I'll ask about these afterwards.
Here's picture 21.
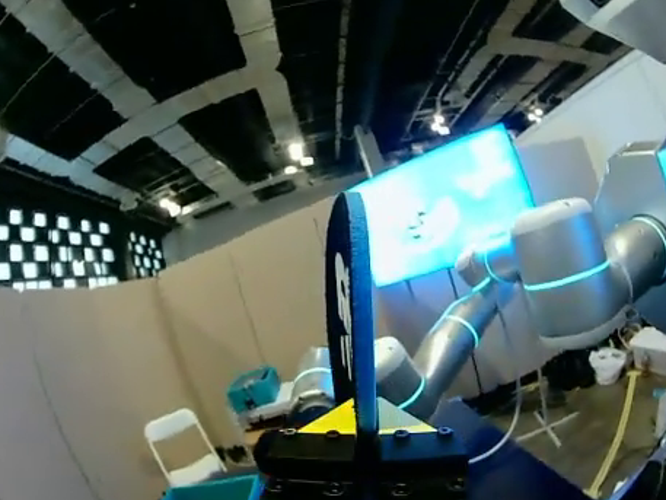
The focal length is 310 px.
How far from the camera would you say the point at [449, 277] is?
~2.03 metres
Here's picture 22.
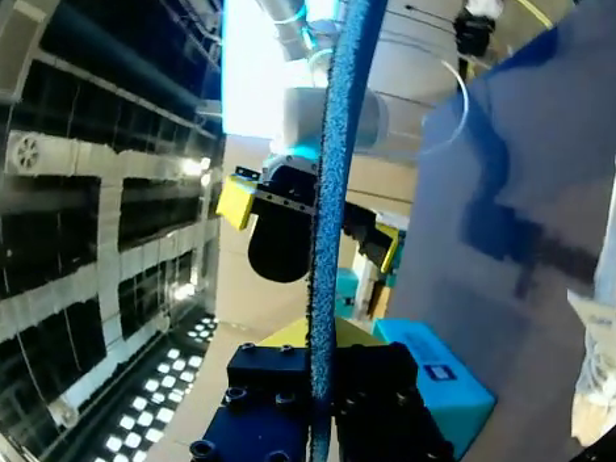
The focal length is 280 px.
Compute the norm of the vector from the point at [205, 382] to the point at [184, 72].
~5.69 metres
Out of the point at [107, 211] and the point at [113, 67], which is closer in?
The point at [113, 67]
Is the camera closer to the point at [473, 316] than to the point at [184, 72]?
Yes
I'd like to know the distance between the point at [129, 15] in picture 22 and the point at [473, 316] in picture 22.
~5.63 metres
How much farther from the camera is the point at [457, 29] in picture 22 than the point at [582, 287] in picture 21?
1.35 metres
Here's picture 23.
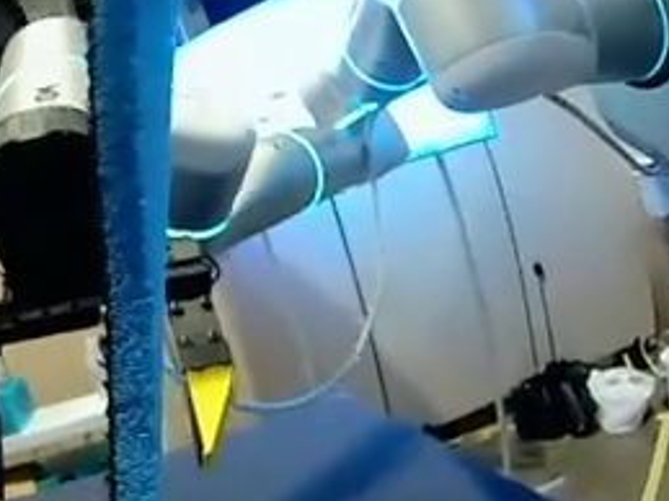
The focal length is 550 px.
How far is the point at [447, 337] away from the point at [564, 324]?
~0.66 metres
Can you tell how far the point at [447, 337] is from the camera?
~2.33 metres
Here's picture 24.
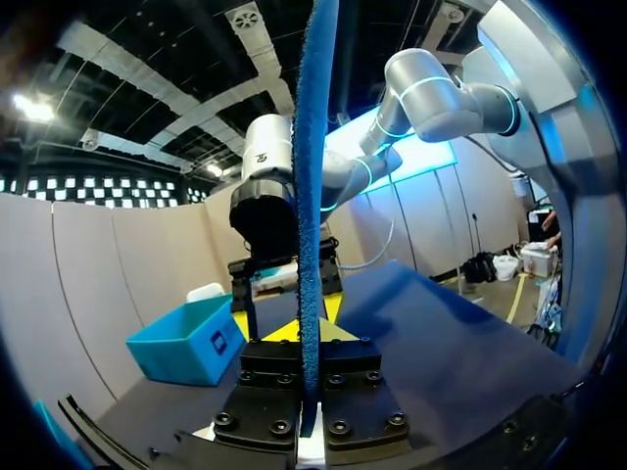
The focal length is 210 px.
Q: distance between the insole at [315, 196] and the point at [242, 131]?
~6.48 metres
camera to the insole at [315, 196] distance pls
~0.06 metres
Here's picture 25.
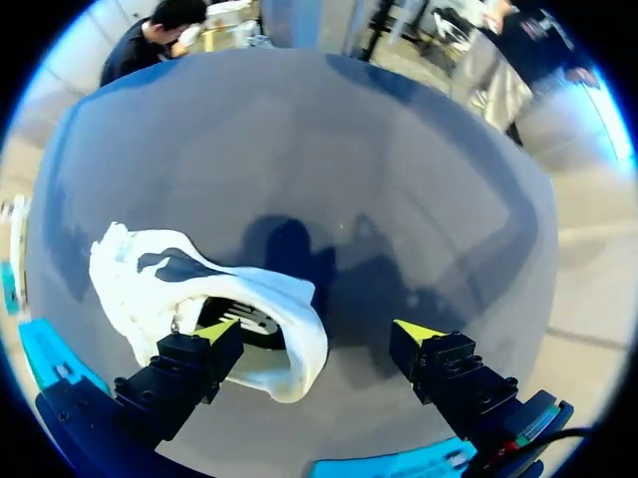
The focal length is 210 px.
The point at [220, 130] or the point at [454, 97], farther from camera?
The point at [454, 97]
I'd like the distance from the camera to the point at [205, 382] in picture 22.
~2.15 metres
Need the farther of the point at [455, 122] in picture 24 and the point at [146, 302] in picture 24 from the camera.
The point at [146, 302] in picture 24
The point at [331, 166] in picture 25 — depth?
~0.22 metres
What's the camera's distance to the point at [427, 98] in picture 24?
~0.24 metres
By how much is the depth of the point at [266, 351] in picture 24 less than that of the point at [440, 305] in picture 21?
1.95 metres
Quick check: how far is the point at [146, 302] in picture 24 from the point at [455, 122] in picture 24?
~2.50 metres
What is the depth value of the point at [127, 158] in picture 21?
~4.84 metres
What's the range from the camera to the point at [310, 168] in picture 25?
~0.22 metres
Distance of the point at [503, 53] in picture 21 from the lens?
~4.32 metres
